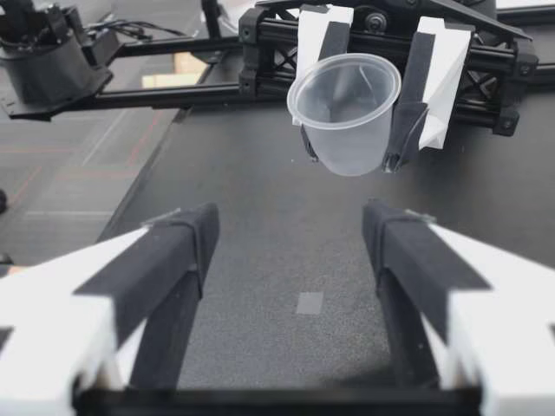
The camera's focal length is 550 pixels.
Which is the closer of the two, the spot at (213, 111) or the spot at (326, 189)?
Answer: spot at (326, 189)
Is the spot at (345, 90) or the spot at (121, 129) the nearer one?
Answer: spot at (345, 90)
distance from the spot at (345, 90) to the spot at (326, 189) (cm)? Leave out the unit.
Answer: 27.0
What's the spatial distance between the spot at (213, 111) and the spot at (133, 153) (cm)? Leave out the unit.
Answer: 164.3
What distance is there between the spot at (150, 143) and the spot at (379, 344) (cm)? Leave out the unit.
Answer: 204.2
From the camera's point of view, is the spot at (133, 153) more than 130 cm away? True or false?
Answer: true
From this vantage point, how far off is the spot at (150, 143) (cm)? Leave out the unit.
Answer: 229.6
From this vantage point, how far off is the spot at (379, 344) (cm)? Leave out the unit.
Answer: 38.0
